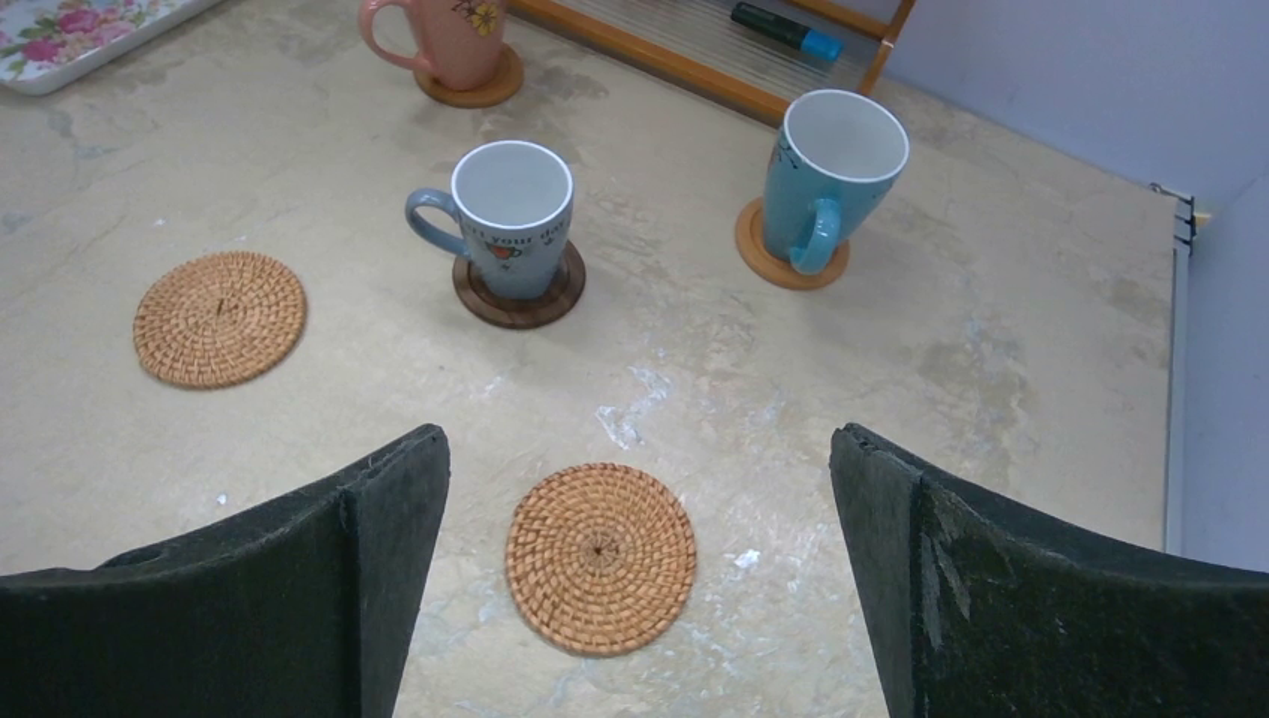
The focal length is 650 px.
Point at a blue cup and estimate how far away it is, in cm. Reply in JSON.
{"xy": [838, 156], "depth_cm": 44.4}
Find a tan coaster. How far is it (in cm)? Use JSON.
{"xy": [600, 542], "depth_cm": 36.8}
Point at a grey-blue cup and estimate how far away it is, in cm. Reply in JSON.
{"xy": [509, 198], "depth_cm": 39.8}
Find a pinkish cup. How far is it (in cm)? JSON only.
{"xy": [469, 51], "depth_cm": 48.8}
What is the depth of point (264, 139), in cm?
48.1
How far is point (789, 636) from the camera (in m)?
0.36
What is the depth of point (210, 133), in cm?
47.7
